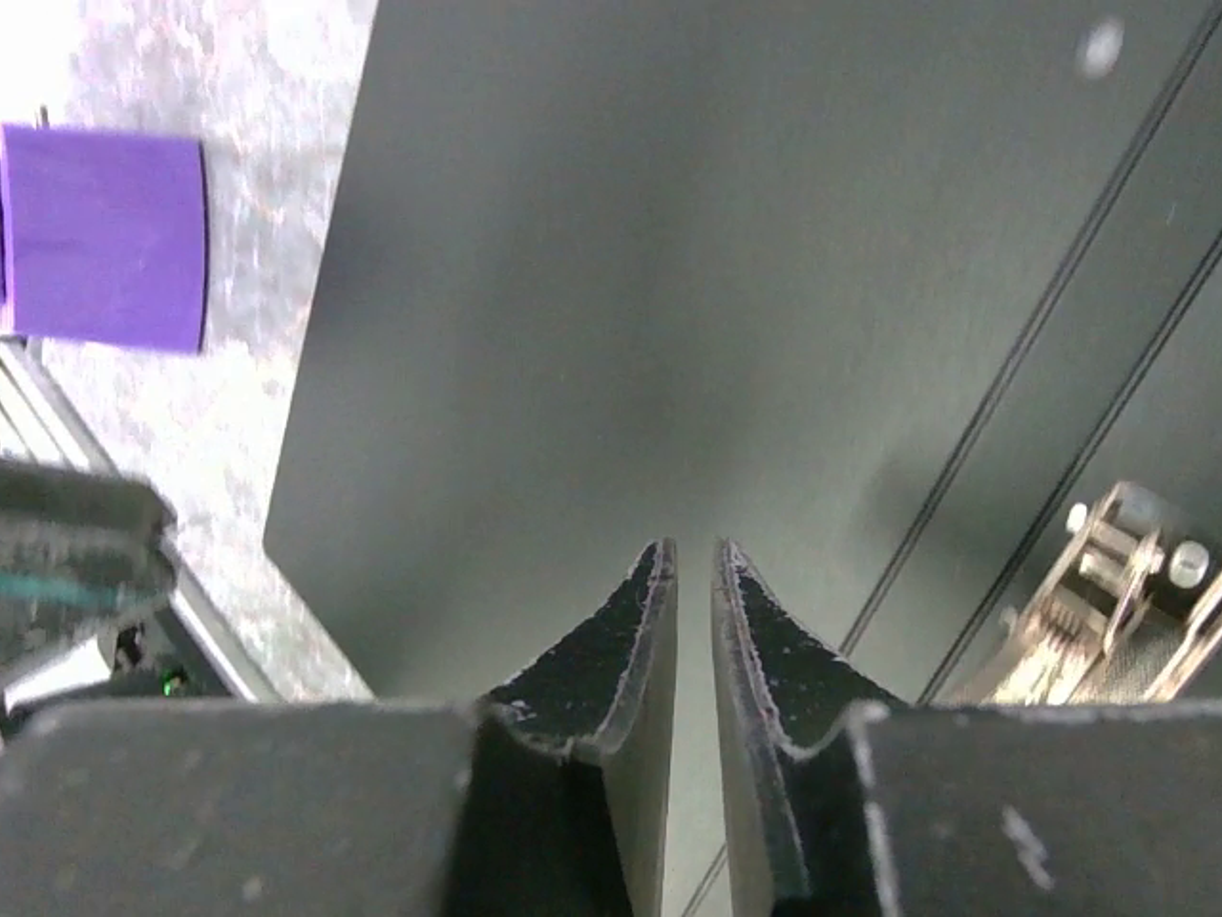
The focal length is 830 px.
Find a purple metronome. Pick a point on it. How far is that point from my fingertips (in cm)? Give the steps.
Where the fingertips would meet: pixel (694, 557), depth ≈ 14.9 cm
Purple metronome: pixel (48, 214), depth ≈ 31.8 cm
Forward = object depth - fingertip depth = 31.8 - 14.9 = 16.9 cm
Right of the fingertips ≈ -25.2 cm
Down from the fingertips ≈ -11.3 cm
Distance = √(forward² + right² + down²) = √(16.9² + (-25.2)² + (-11.3)²) = 32.4 cm
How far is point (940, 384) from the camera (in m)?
0.17
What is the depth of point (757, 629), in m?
0.10
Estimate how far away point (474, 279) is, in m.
0.25
